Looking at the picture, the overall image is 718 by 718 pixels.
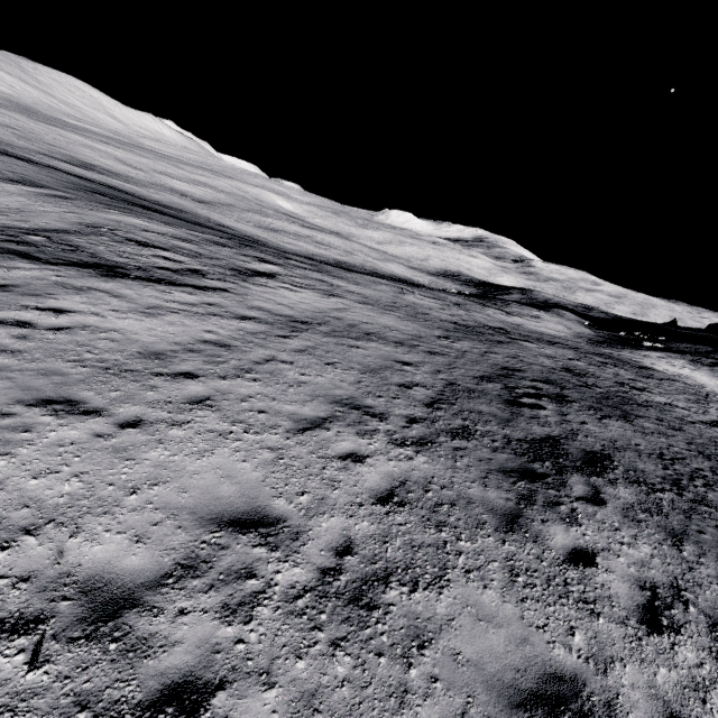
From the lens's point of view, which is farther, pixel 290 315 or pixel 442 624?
pixel 290 315

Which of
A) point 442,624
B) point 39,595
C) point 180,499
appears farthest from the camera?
point 180,499

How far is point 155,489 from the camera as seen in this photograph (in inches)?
202

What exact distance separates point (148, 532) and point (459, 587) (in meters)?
4.19

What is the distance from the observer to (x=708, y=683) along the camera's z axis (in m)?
4.52

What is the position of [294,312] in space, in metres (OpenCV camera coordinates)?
(-2.57, -1.86, 14.33)

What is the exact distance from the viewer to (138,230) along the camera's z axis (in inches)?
734

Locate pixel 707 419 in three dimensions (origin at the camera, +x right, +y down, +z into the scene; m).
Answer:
(15.18, 2.61, 15.64)

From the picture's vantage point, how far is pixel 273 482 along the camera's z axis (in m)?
5.82

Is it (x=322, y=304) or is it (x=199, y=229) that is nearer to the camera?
(x=322, y=304)

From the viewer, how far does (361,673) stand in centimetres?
381

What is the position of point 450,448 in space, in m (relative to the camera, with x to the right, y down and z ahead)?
(2.05, 2.00, 8.06)

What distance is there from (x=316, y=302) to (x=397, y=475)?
11349mm

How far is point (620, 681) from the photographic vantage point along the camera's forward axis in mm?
4328

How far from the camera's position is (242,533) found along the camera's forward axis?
4895 millimetres

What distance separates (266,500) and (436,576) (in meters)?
2.69

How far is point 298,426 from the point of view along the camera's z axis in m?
7.32

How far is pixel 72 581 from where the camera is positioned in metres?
3.87

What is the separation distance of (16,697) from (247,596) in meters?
1.98

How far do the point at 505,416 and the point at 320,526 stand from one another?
22.8ft

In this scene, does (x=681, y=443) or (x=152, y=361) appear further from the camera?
(x=681, y=443)

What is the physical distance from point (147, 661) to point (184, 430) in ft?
11.4

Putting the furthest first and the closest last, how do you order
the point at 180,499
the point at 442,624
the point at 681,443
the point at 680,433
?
the point at 680,433, the point at 681,443, the point at 180,499, the point at 442,624
